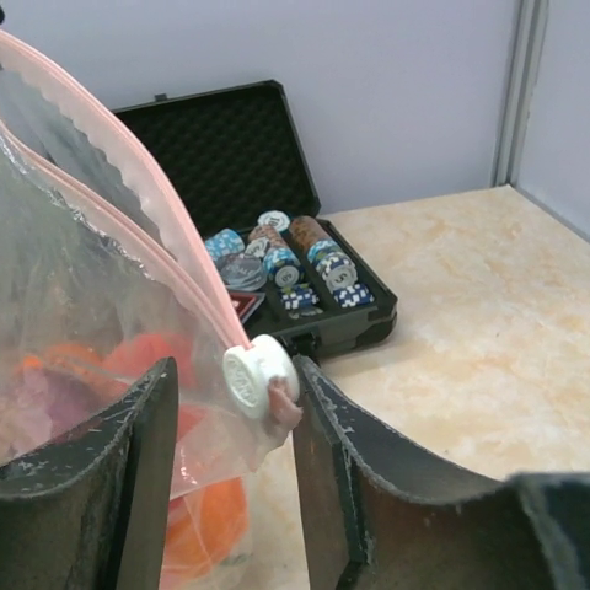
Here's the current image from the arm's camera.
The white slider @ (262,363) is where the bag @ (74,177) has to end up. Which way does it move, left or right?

right

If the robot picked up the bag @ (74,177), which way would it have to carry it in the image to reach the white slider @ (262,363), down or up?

down

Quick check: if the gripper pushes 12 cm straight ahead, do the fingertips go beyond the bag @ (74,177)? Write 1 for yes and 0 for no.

1

